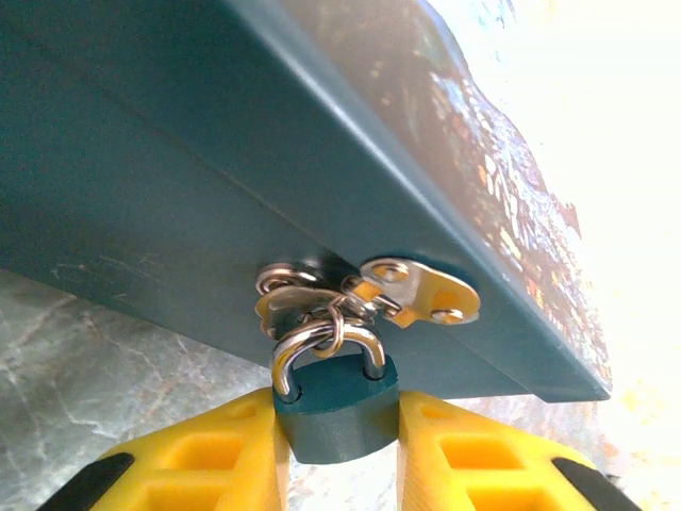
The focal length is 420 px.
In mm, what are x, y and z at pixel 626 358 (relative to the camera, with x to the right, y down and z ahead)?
(389, 136, 555)

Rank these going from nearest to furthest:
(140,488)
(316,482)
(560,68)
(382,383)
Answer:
(140,488) → (382,383) → (316,482) → (560,68)

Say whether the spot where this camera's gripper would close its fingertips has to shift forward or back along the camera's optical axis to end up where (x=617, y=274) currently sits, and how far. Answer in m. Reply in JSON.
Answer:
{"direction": "forward", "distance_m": 0.469}

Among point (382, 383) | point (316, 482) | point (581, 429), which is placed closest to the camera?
point (382, 383)

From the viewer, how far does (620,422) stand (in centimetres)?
55.8

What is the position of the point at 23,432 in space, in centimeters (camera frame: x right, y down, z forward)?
(-6.9, 3.9, 9.2)

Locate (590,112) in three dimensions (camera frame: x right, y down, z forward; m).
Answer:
(0.360, -0.204, 0.586)

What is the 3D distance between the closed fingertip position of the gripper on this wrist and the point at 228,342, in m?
0.036

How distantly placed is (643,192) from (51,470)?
66.4 cm

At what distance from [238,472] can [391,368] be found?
35mm

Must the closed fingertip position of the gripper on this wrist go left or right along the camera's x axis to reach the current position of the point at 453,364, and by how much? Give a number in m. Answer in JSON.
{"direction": "right", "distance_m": 0.030}

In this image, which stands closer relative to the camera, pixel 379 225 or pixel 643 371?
pixel 379 225

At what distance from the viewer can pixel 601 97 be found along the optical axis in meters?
0.576

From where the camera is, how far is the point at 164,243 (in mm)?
70

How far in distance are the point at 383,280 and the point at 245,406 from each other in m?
0.041

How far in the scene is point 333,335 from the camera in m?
0.072

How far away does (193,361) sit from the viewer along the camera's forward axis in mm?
123

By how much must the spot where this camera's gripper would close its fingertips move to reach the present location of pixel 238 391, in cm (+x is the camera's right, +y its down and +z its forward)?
(-3.2, 0.9, 4.1)

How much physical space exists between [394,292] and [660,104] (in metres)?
0.654

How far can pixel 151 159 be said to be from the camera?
0.171 feet

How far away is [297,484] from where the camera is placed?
148 millimetres

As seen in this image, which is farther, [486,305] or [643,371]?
[643,371]

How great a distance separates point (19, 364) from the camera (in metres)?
0.093

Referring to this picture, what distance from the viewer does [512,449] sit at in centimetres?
6.6

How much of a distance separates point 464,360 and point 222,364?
73 millimetres

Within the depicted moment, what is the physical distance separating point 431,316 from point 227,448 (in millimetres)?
42

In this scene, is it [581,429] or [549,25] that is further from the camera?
[549,25]
